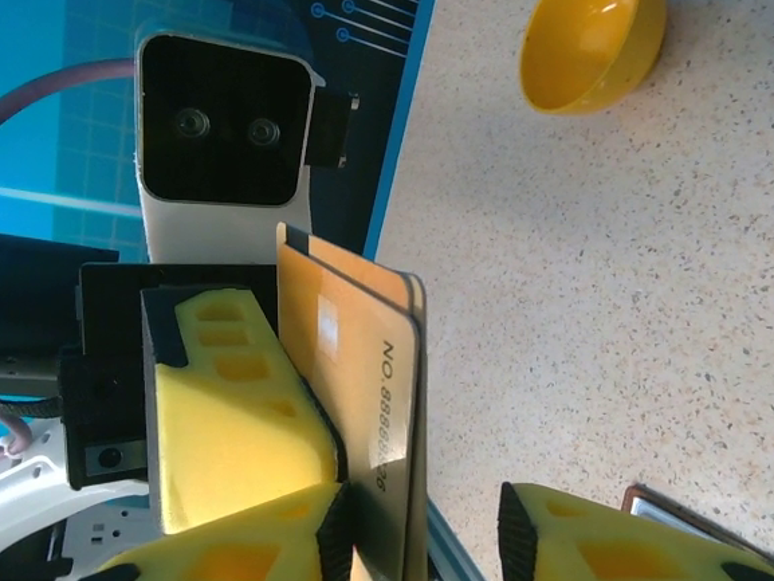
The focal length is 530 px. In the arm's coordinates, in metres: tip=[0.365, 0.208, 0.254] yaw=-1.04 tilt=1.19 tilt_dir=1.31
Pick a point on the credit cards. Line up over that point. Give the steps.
Credit cards: at (369, 375)
Spot straight below the gripper: right of the picture
Error right in the picture ≈ 0.016 m, after correcting for the viewing angle (in raw pixels, the point is left of the landing spot)
Error up in the picture ≈ 0.021 m
Picture right, in the arm's axes = (cos(yaw), sin(yaw)) = (cos(-1.04), sin(-1.04)) = (0.506, -0.862)
Picture up, in the arm's axes = (-sin(yaw), cos(yaw)) = (0.862, 0.506)
Move = error right * picture right + error up * picture up = 0.016 * (0.506, -0.862) + 0.021 * (0.862, 0.506) = (0.026, -0.003) m
New position = tip + move = (0.365, 0.208) + (0.026, -0.003) = (0.391, 0.205) m
Distance to move = sqrt(0.026^2 + (-0.003)^2) = 0.026 m
Lined up already (within 0.02 m)? 0.026 >= 0.02, so no
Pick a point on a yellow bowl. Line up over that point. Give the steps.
Yellow bowl: at (590, 46)
Spot straight below the gripper: right of the picture
Error right in the picture ≈ -0.133 m
Error up in the picture ≈ 0.299 m
Picture right, in the arm's axes = (cos(yaw), sin(yaw)) = (cos(-1.04), sin(-1.04)) = (0.506, -0.862)
Picture up, in the arm's axes = (-sin(yaw), cos(yaw)) = (0.862, 0.506)
Move = error right * picture right + error up * picture up = -0.133 * (0.506, -0.862) + 0.299 * (0.862, 0.506) = (0.190, 0.266) m
New position = tip + move = (0.365, 0.208) + (0.190, 0.266) = (0.555, 0.474) m
Distance to move = sqrt(0.190^2 + 0.266^2) = 0.327 m
Lined up already (within 0.02 m)? 0.327 >= 0.02, so no
